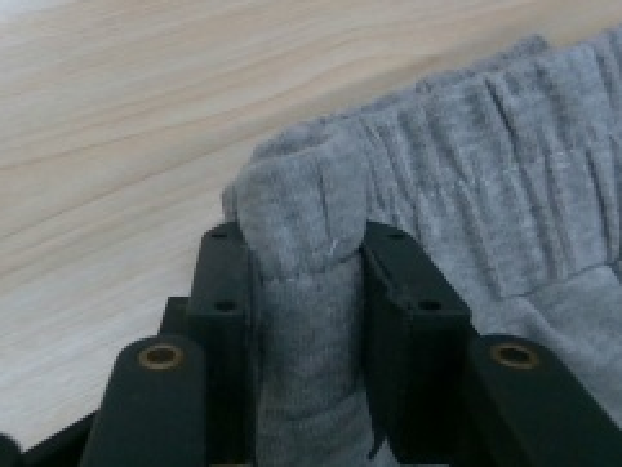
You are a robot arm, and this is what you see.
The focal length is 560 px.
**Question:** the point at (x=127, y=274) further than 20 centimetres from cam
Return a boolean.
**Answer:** false

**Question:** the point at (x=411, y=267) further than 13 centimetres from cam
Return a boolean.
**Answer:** false

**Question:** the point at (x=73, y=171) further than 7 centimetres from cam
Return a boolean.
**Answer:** true

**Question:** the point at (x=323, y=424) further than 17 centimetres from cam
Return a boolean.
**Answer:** false

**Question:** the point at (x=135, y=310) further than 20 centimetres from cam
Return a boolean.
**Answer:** false

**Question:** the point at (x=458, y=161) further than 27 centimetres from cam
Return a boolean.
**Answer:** false

